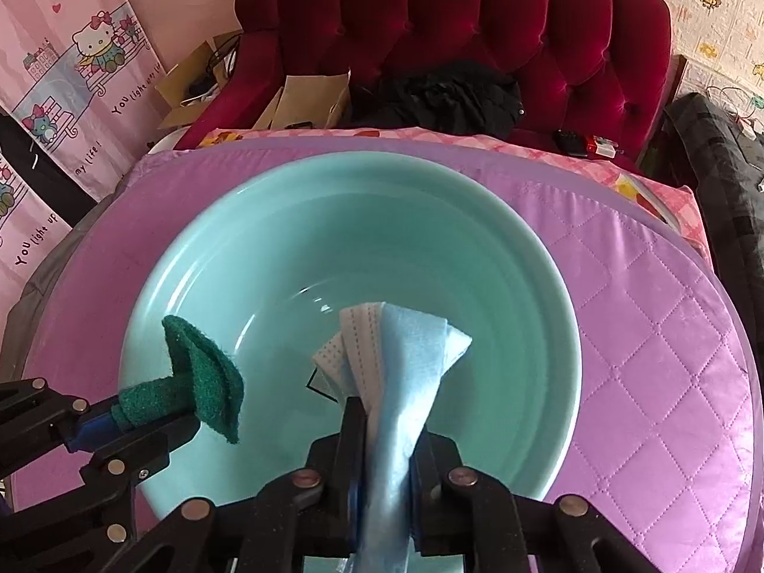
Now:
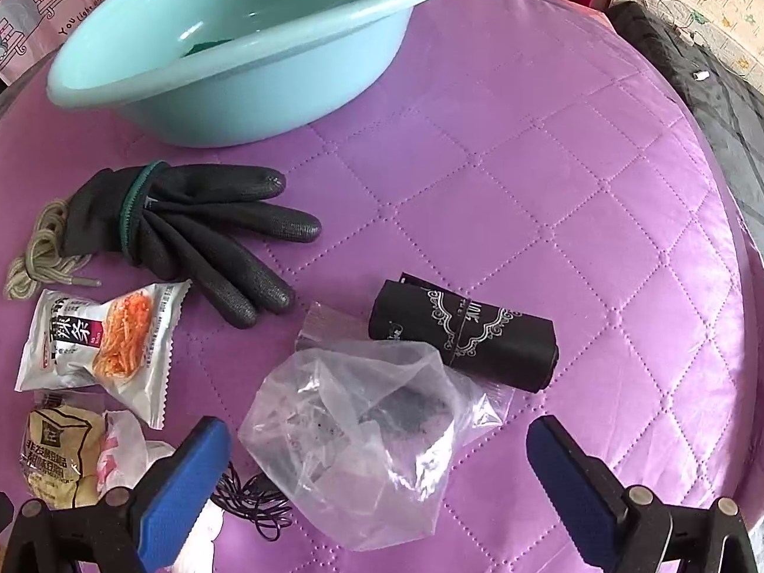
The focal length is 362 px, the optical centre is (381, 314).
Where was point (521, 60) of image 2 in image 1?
[610, 381]
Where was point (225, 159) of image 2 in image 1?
hidden
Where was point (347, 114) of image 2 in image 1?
hidden
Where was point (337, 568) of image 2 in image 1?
out of view
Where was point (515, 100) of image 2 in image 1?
[591, 455]
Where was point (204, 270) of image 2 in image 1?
out of view
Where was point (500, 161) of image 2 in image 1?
hidden
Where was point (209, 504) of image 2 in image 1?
out of view
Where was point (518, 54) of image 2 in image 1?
[608, 371]
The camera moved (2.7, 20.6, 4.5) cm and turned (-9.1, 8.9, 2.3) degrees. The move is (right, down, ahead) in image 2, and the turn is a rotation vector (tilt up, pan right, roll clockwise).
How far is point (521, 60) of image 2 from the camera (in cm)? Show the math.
Same point in image 1: (610, 381)
Lens distortion: too large to triangulate
Depth ~ 21.6 cm
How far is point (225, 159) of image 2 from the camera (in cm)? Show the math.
Same point in image 1: hidden, so can't triangulate
Depth ~ 19.6 cm
